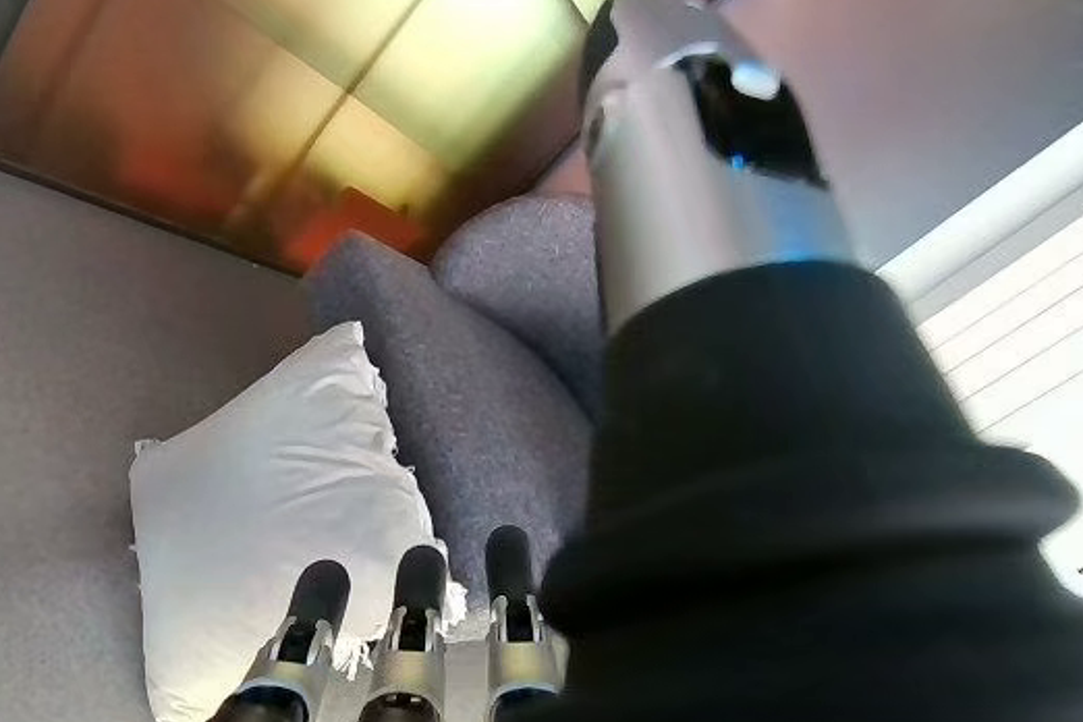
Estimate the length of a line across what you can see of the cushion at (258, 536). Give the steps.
Real size ≈ 32.7 cm
Opposite edges: (140, 584), (414, 474)
Size in the image = √((414 - 140)² + (584 - 474)²) = 295 px
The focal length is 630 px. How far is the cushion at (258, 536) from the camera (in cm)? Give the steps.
Distance from the camera = focal length × real size / size in the image = 630 × 32.7 / 295 = 69.8 cm
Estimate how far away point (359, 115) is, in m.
1.25
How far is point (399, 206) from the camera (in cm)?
149.0
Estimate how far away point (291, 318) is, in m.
1.38
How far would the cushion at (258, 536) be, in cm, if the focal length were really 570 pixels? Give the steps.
Distance from the camera = focal length × real size / size in the image = 570 × 32.7 / 295 = 63.2 cm
